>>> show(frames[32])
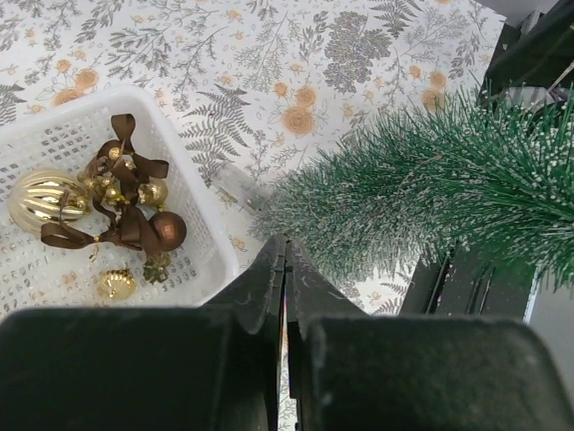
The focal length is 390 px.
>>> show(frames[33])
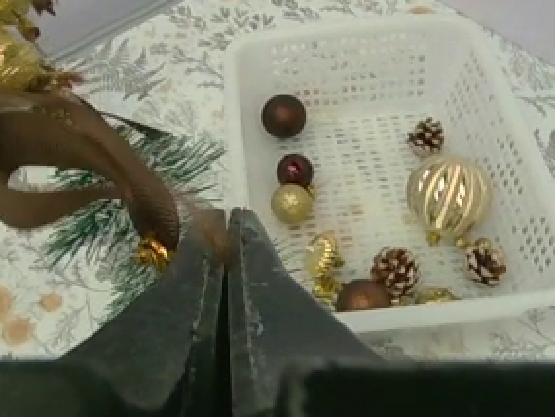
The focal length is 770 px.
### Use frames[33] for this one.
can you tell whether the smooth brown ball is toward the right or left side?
right

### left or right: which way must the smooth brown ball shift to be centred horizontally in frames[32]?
right

